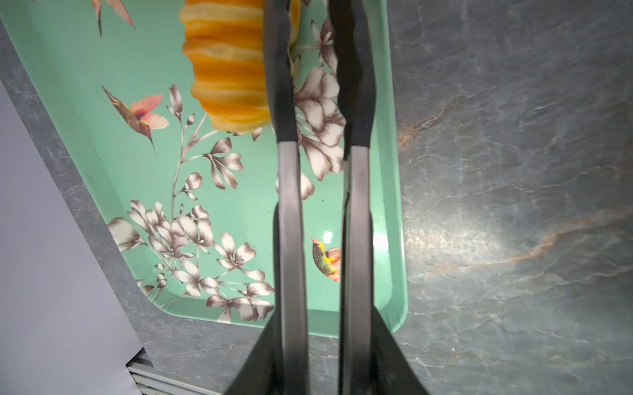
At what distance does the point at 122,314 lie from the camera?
0.410 metres

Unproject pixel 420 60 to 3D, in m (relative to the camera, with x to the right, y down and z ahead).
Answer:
(0.058, -0.073, 0.130)

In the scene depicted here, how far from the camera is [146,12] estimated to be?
0.533 feet

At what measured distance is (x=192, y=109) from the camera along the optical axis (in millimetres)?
179

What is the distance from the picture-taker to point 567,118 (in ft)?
0.396

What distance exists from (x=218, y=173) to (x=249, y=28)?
11.7 cm

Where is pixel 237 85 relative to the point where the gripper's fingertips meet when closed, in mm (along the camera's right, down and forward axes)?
(-44, -106, 27)

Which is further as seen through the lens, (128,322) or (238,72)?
(128,322)

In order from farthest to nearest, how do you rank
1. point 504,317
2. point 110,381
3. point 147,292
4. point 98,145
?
point 110,381
point 147,292
point 98,145
point 504,317

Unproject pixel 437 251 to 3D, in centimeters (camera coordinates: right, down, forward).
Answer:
(8.8, 4.0, 16.7)

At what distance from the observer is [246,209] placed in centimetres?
20.0

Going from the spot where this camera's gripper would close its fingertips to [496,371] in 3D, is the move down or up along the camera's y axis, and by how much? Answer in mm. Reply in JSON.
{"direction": "down", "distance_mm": 91}

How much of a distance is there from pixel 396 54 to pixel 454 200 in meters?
0.096

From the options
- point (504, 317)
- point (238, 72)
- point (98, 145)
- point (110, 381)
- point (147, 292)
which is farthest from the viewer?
point (110, 381)

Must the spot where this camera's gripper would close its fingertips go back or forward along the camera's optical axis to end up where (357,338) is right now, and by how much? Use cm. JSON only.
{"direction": "back", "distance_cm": 3.1}

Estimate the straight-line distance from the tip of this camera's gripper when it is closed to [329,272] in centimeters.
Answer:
10.6

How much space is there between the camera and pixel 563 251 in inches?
5.65

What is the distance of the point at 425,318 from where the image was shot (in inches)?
7.53

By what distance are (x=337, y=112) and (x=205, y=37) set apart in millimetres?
83

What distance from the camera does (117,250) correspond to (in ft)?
0.970

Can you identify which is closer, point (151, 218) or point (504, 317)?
point (504, 317)

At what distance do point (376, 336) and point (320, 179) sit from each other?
116 mm

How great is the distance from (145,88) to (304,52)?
143mm

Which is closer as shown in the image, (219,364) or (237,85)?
(237,85)

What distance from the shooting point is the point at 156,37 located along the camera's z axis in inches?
6.56

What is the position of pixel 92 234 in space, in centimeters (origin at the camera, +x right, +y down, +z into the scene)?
(-30.8, 5.0, 29.9)

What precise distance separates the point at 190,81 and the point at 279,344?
185 millimetres
